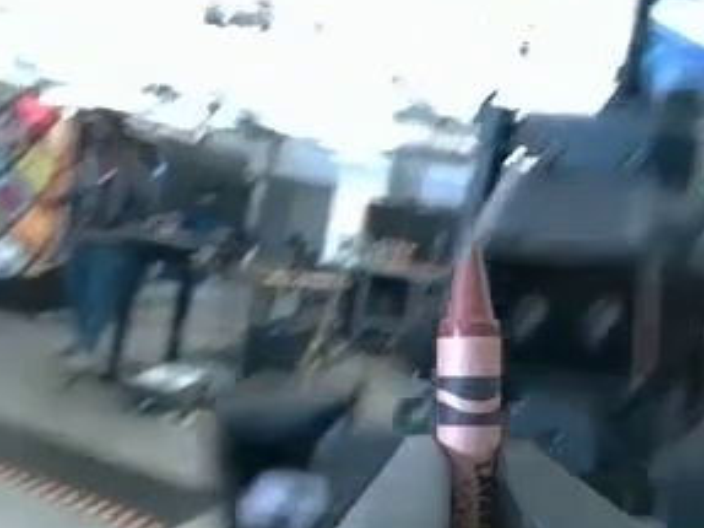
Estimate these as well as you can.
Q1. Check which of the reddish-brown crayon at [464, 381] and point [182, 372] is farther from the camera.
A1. Point [182, 372]

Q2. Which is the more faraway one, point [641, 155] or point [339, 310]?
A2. Point [339, 310]

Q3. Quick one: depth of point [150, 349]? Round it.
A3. 17 feet

